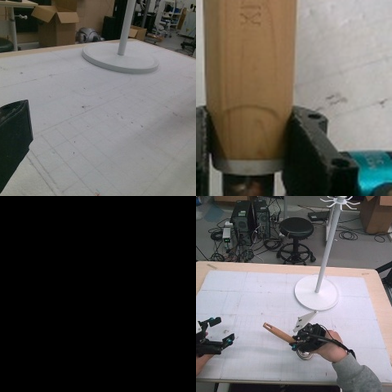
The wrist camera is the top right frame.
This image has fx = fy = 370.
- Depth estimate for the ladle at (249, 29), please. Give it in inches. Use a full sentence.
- Looking through the camera, the ladle at (249, 29) is about 3.8 inches away.
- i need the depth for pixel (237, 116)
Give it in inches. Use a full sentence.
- The estimated depth of pixel (237, 116) from the camera is 3.9 inches.
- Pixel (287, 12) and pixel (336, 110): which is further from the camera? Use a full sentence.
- Out of pixel (287, 12) and pixel (336, 110), the one further from the camera is pixel (336, 110).
